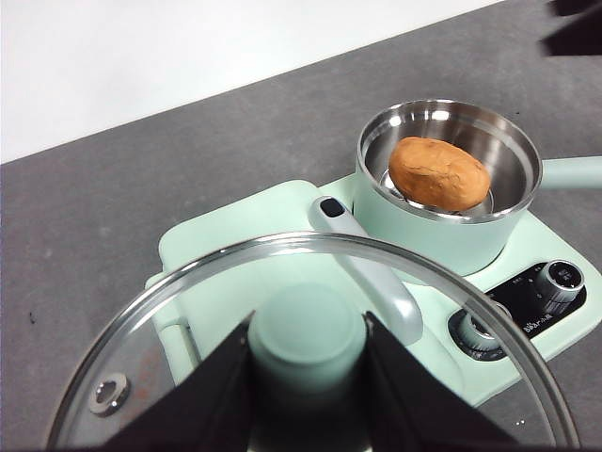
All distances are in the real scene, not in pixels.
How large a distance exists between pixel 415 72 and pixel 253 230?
48.1 centimetres

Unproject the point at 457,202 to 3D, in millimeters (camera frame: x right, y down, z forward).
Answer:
(130, -21, 374)

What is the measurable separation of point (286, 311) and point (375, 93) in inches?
25.22

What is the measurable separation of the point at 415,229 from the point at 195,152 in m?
0.371

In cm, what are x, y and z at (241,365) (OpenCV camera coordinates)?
(-1.4, 3.0, 9.2)

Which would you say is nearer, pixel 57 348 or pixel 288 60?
pixel 57 348

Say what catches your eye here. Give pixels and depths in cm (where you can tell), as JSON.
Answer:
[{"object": "glass lid", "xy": [310, 340]}, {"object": "orange-brown potato", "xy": [439, 171], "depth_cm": 37.4}]

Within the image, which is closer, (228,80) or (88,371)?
(88,371)

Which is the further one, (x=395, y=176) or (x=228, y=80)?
(x=228, y=80)

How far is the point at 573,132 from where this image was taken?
0.613 metres

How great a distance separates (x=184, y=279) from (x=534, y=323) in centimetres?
31.5

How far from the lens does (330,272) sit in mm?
360

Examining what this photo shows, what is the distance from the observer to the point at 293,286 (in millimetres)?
109

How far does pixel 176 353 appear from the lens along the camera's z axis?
0.337 meters

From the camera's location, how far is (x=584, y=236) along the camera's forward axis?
1.615 feet

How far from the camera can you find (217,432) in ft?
0.253

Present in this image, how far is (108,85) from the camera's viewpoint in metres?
0.601

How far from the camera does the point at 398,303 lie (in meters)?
0.299
